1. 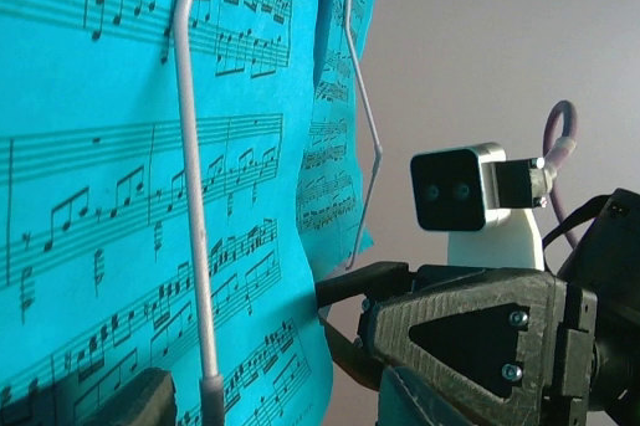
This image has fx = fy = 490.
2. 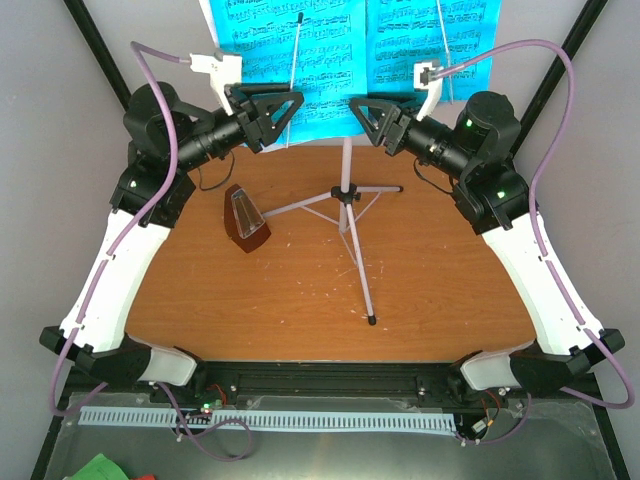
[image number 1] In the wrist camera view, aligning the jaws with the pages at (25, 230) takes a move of 3.9 cm left and 3.9 cm up.
